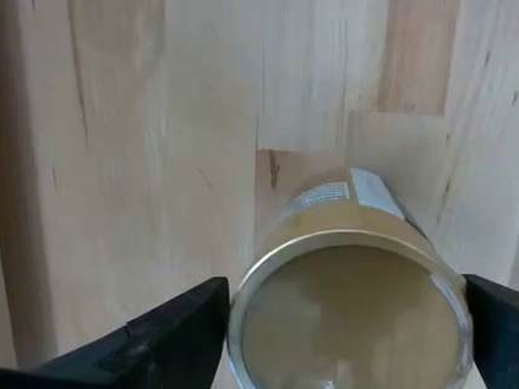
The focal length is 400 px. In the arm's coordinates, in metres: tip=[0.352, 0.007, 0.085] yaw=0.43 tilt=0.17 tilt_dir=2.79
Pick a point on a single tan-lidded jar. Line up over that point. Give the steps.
Single tan-lidded jar: at (345, 321)
Spot straight below the gripper: (339, 292)
Offset right in the image ~ 0.002 m
Offset up in the image ~ -0.001 m
Image right, in the arm's axes = (cos(yaw), sin(yaw)) = (cos(0.43), sin(0.43)) = (0.909, 0.417)
Image up, in the arm's axes = (-sin(yaw), cos(yaw)) = (-0.417, 0.909)
Move = offset right * image right + offset up * image up = 0.002 * (0.909, 0.417) + (-0.001) * (-0.417, 0.909) = (0.002, 0.000) m
New position = tip + move = (0.352, 0.007) + (0.002, 0.000) = (0.354, 0.007) m
Length of the move = sqrt(0.002**2 + 0.000**2) = 0.002 m
Lined up before the move (within 0.02 m)? 0.002 < 0.02, so yes
